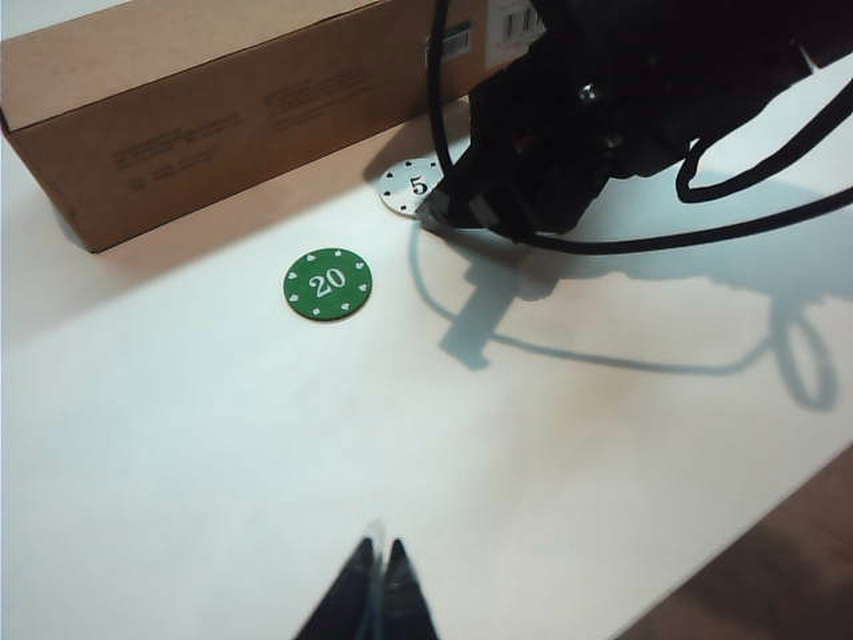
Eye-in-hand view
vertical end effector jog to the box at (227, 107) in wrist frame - 3 centimetres up
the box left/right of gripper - left
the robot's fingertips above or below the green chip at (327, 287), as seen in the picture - below
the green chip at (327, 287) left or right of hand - left
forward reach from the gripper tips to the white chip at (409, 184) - 23 centimetres
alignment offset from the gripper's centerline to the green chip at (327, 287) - 4 centimetres left, then 3 centimetres down
